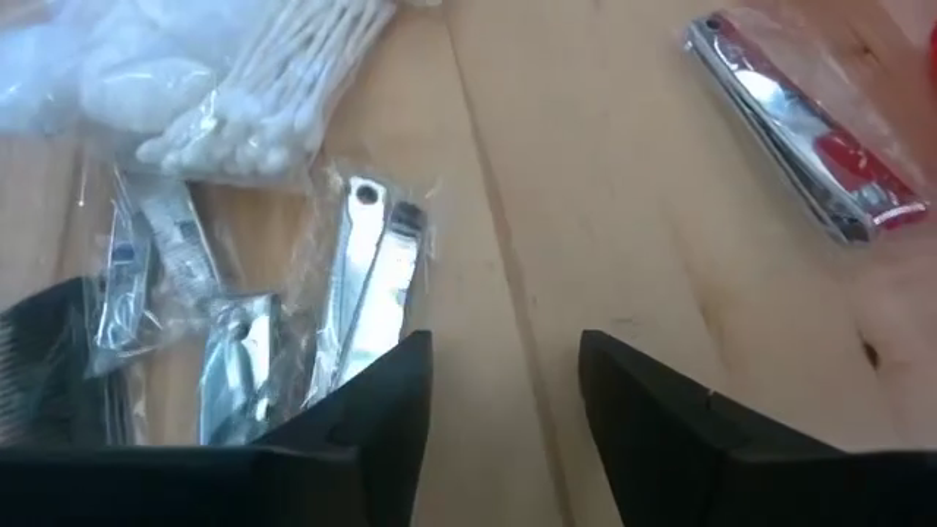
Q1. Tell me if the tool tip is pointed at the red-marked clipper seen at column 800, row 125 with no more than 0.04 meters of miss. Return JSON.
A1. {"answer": false}

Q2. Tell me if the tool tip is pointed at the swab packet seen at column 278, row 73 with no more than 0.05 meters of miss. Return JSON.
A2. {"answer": false}

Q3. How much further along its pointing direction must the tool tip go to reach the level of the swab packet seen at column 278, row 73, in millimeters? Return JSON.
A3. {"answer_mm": 44}

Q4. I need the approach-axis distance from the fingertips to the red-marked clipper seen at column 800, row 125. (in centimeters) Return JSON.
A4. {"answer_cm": 3.3}

